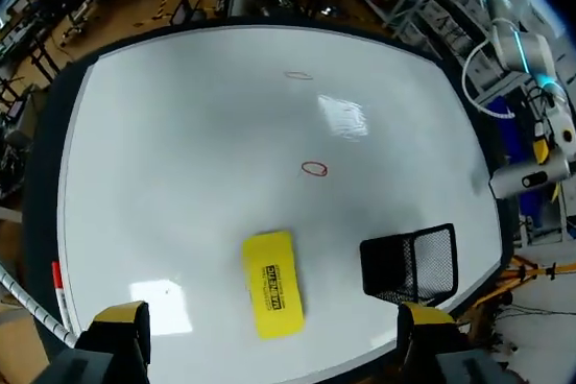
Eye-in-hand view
[request] How far should the jaws open to grab the yellow eraser, in cm?
[reply] 4.8 cm
